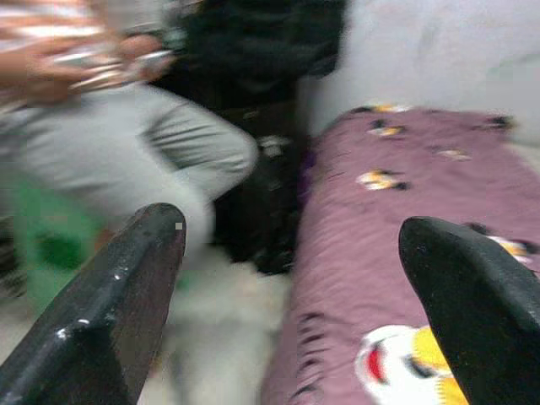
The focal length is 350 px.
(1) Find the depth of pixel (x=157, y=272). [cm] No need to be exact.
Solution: Approx. 8 centimetres.
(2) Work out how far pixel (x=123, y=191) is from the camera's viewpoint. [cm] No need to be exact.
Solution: Approx. 65 centimetres.
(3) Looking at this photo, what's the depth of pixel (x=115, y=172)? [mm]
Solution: Approx. 661 millimetres.
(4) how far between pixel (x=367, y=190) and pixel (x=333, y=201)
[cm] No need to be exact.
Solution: Approx. 11 centimetres.
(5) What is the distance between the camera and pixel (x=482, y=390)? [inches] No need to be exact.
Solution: Approx. 3 inches.
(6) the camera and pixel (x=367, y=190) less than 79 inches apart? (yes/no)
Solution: Yes.
